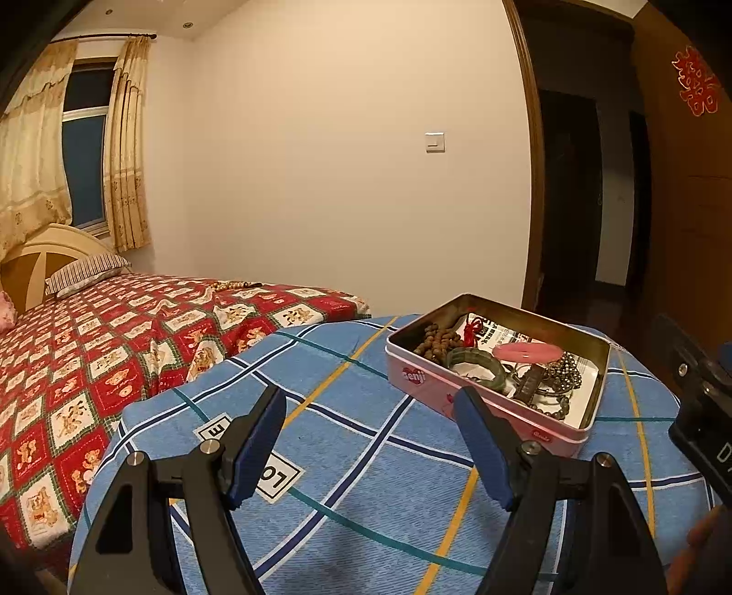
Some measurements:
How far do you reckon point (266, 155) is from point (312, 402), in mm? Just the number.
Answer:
1615
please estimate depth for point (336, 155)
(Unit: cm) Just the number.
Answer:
125.3
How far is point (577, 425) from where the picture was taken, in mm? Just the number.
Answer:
178
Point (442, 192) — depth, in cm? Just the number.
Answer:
115.2
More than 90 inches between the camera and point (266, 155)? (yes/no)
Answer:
no
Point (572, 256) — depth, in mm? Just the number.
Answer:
2230
